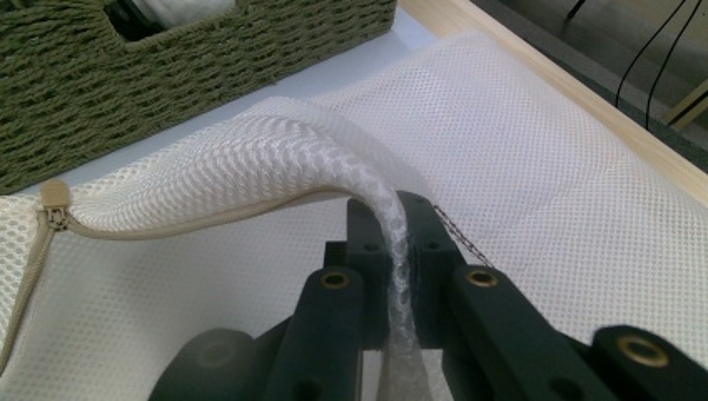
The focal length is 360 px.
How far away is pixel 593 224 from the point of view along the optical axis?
252 mm

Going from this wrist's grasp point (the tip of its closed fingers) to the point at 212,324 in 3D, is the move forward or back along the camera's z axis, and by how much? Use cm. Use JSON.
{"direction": "forward", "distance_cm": 10.0}

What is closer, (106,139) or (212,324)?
(212,324)

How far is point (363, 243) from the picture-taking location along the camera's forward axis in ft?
0.27

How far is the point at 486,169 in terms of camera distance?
27.4 centimetres

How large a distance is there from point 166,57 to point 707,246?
0.39 m

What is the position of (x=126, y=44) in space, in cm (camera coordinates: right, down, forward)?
(-14.6, -10.0, 23.2)

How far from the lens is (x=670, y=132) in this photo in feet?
3.75

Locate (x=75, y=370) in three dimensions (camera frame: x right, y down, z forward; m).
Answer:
(-0.157, 0.096, 0.204)

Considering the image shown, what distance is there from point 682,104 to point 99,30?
1.50 m

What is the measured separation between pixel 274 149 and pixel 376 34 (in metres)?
0.30

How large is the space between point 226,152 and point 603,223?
26.0 centimetres

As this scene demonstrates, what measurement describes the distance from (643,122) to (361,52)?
1237mm

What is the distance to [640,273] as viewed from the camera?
0.771ft

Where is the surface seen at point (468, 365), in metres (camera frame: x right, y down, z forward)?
(0.021, 0.030, 0.066)

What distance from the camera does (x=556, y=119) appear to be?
0.30 m

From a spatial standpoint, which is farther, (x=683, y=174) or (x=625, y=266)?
(x=683, y=174)

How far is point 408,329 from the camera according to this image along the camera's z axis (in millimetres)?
85

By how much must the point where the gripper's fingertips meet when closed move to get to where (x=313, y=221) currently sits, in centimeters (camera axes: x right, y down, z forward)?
(-3.6, 0.8, 13.5)

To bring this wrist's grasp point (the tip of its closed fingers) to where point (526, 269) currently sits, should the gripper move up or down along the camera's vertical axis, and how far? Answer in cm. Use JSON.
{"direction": "down", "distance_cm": 3.9}

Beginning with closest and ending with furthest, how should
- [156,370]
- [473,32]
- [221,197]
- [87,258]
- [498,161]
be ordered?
[221,197] → [156,370] → [87,258] → [498,161] → [473,32]

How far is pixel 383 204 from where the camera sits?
9.3 centimetres

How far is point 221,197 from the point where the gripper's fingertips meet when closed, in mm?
52

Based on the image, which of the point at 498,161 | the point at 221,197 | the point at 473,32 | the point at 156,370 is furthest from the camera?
the point at 473,32

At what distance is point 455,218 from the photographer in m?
0.25

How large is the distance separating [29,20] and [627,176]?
39.7 centimetres

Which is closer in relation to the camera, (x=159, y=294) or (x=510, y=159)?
(x=159, y=294)
